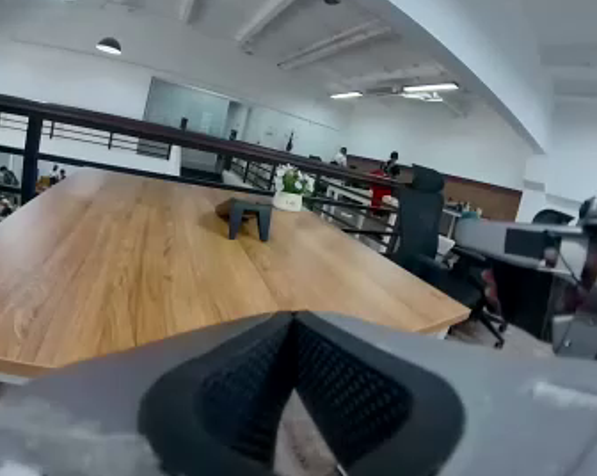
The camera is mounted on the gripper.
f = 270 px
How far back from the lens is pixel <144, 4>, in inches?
The camera is 121.6 in from pixel <144, 4>.
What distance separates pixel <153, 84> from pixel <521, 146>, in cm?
Best guess: 681.4 cm.
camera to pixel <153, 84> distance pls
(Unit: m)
4.133 m.
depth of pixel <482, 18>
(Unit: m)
Somewhere near 1.730 m.
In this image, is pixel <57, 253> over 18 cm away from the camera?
yes
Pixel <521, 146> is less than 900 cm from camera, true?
yes
